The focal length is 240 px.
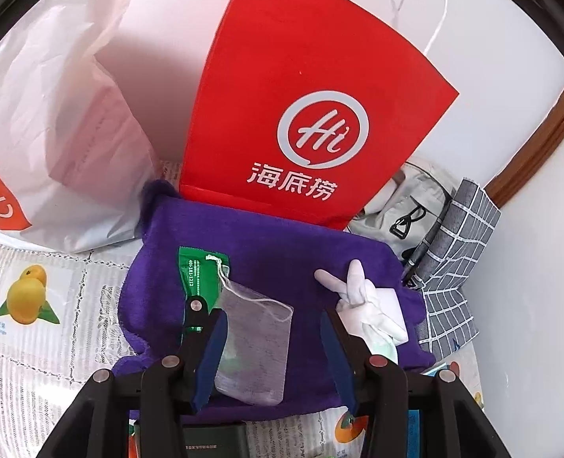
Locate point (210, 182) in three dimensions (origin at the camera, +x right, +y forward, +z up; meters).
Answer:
(-0.072, 0.237, 0.048)

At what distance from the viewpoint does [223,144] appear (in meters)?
0.202

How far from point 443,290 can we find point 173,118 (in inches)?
22.42

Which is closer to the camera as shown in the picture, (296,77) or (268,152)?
(296,77)

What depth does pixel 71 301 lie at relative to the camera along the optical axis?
0.512ft

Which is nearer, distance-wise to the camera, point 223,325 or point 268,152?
point 223,325

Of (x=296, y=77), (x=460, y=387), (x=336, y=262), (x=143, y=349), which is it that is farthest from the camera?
(x=336, y=262)

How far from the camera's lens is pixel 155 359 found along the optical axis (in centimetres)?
13.8

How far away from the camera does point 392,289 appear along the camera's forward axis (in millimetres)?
304

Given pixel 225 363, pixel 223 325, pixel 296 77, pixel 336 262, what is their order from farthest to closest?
1. pixel 336 262
2. pixel 225 363
3. pixel 296 77
4. pixel 223 325

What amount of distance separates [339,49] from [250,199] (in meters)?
0.175

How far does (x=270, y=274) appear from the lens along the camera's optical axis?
0.269 metres

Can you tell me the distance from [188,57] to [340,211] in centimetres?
26.4

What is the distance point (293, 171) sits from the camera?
0.236 metres

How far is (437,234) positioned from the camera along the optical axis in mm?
306

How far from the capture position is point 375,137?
21.2cm

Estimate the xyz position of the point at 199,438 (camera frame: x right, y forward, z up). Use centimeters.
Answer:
(-5.1, 10.3, -13.0)

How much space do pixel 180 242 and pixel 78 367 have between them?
0.534 ft

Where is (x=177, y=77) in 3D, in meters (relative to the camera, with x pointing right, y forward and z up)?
(-0.120, 0.229, 0.184)

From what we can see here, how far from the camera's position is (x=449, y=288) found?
430mm

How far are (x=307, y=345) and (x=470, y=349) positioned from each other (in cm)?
46.0

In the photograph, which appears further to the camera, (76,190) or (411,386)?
(76,190)

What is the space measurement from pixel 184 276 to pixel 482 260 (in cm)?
66.2
